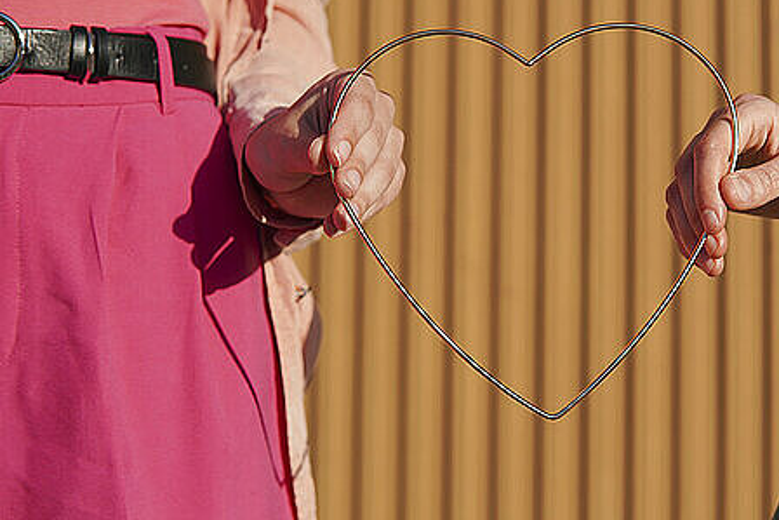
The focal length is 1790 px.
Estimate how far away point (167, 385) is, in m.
1.246
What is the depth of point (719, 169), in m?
1.176
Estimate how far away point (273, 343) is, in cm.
133.5
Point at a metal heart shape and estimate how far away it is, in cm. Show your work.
Pixel: (529, 65)
Endpoints: (522, 406), (550, 44)
Span in pixels = √((550 − 522)² + (406 − 44)²) = 363 px
Physical span ≈ 26.1 cm
Depth = focal length × physical span ÷ span in pixels = 1790 × 26.1 ÷ 363 = 128.7 cm
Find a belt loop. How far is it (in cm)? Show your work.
Pixel: (164, 68)
Endpoints: (157, 28), (169, 112)
Span in pixels = √((169 − 157)² + (112 − 28)²) = 85 px
Physical span ≈ 6.0 cm
Depth = focal length × physical span ÷ span in pixels = 1790 × 6.0 ÷ 85 = 126.4 cm
